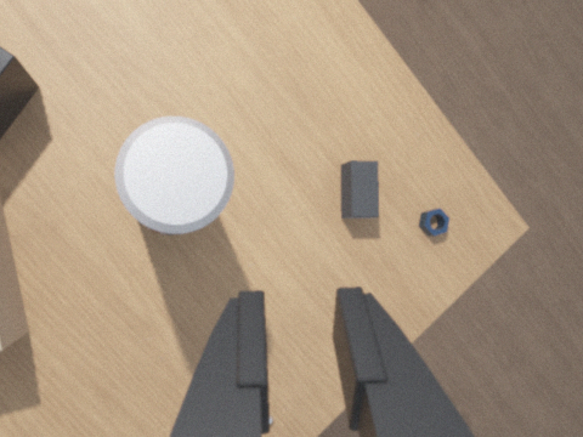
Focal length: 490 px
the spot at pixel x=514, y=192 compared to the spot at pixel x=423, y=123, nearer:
the spot at pixel x=423, y=123
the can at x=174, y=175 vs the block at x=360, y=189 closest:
the can
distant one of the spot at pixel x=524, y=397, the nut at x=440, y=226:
the spot at pixel x=524, y=397
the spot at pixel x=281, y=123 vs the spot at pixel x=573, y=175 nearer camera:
the spot at pixel x=281, y=123
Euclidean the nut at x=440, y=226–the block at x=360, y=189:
0.080 metres
